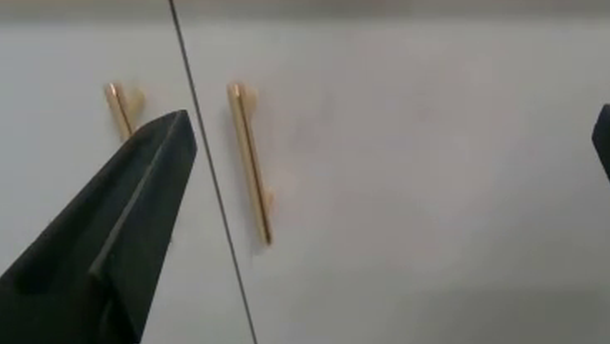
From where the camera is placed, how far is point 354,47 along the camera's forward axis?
0.333 m

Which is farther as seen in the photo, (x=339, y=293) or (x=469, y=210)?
(x=339, y=293)

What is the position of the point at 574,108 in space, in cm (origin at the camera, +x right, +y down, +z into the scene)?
(18.7, -4.4, 35.3)

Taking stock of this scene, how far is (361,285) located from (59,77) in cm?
31.2

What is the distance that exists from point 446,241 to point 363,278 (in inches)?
3.54

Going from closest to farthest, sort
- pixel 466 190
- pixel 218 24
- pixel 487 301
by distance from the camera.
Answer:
pixel 218 24 → pixel 466 190 → pixel 487 301

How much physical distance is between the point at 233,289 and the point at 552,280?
30.6 cm

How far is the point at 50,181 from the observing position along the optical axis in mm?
443

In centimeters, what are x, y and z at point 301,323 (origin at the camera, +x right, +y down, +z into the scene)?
(-0.1, 15.7, 56.8)

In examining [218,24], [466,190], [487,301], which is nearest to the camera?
[218,24]

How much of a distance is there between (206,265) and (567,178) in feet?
1.058

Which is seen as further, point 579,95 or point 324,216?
point 324,216

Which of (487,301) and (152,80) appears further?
(487,301)

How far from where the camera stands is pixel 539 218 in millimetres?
433

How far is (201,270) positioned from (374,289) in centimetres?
16.4

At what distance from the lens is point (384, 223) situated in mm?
448

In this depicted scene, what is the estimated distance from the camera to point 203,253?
49.4 centimetres

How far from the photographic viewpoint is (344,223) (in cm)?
45.1

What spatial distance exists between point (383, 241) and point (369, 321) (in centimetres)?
13.2

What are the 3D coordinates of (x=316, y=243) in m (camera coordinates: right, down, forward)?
(0.012, 0.062, 0.473)

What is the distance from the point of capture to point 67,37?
0.346 metres

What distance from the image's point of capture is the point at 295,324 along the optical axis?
57.1 centimetres

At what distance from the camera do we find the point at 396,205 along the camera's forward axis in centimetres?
43.3
